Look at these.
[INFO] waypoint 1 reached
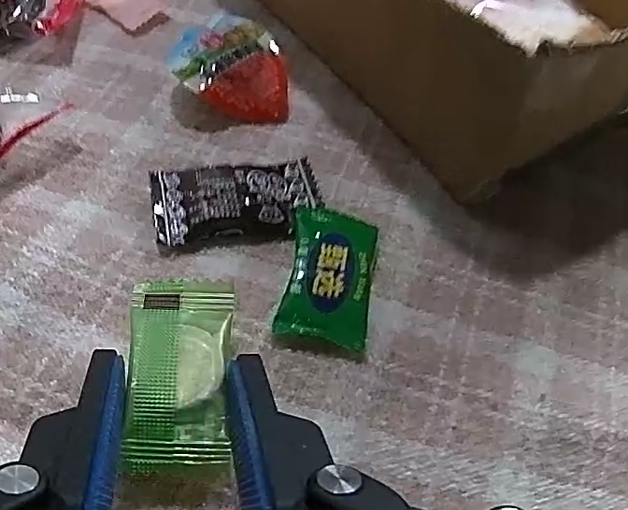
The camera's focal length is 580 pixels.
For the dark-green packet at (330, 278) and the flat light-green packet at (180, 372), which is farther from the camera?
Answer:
The dark-green packet
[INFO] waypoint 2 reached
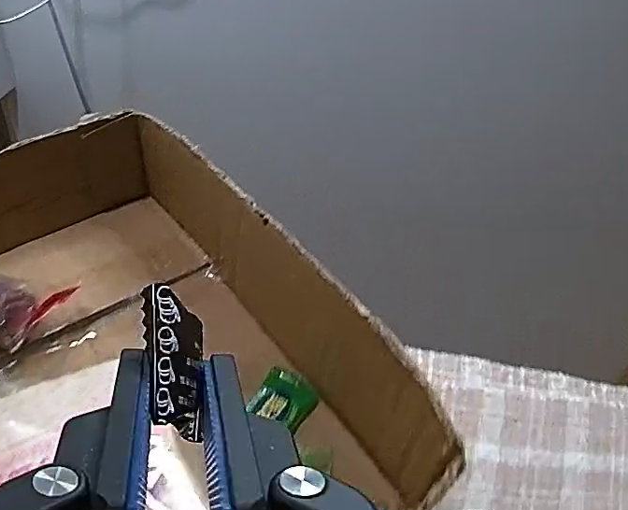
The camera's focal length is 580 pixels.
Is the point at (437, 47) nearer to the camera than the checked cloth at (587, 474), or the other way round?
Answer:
The checked cloth at (587, 474)
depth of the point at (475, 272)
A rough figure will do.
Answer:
About 29 inches
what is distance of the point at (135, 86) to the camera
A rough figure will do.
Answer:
About 26 inches
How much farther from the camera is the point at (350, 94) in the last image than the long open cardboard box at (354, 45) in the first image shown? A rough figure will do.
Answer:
17 inches
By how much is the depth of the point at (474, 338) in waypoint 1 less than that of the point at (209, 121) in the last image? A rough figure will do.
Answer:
21 inches
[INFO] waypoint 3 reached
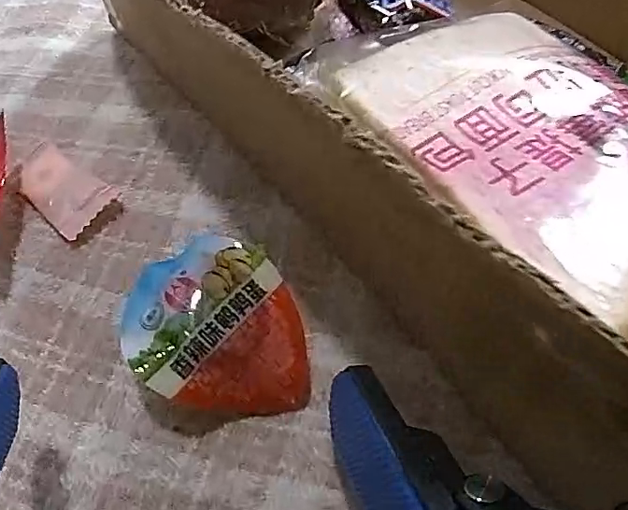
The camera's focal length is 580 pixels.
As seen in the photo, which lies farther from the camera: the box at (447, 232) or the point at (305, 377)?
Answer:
The point at (305, 377)
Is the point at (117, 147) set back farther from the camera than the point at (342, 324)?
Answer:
Yes
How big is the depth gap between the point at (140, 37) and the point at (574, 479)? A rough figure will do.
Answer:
About 3 inches
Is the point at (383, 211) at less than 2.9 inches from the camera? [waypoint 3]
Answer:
No
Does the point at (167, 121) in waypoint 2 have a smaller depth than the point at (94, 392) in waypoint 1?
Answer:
No
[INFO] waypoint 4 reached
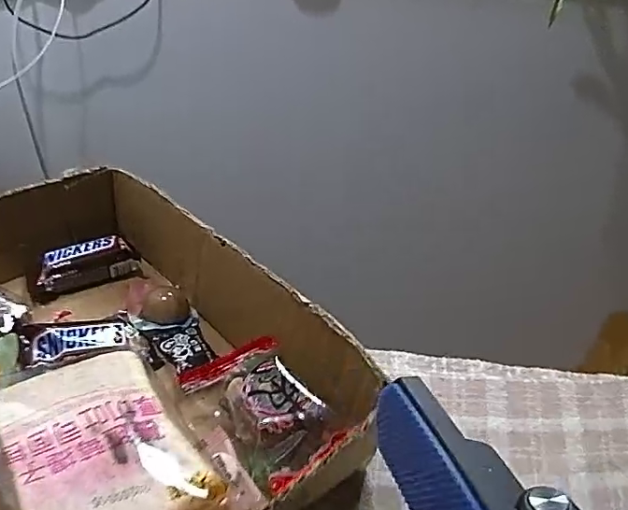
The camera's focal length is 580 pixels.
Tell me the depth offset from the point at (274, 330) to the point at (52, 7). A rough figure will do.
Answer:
About 12 inches
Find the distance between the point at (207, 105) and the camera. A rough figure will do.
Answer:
About 26 inches
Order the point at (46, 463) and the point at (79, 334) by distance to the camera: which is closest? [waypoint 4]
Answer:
The point at (46, 463)
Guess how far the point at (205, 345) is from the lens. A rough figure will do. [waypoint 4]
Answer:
About 12 inches
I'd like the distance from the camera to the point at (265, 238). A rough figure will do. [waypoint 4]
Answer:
About 30 inches
